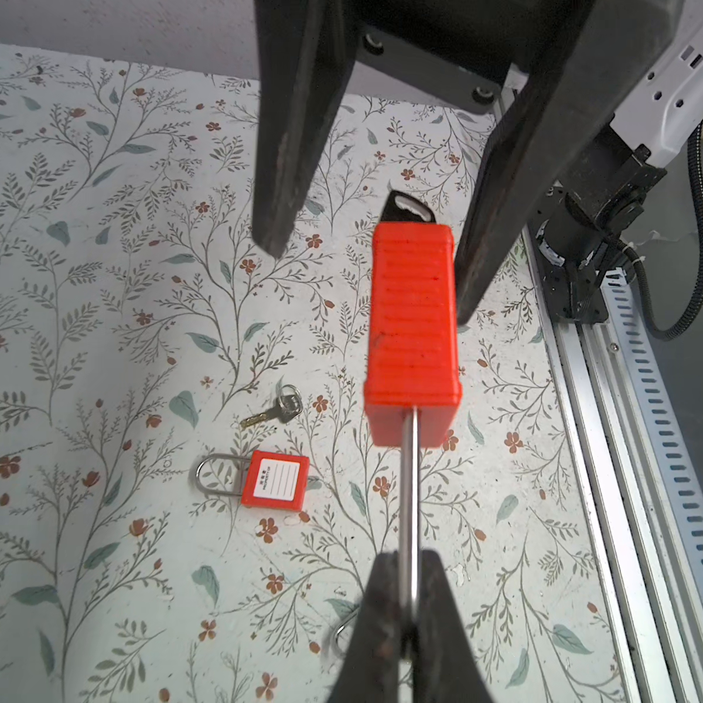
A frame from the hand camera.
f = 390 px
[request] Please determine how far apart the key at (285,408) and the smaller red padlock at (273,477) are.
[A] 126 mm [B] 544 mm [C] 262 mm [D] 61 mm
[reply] D
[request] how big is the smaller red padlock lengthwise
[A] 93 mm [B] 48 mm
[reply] A
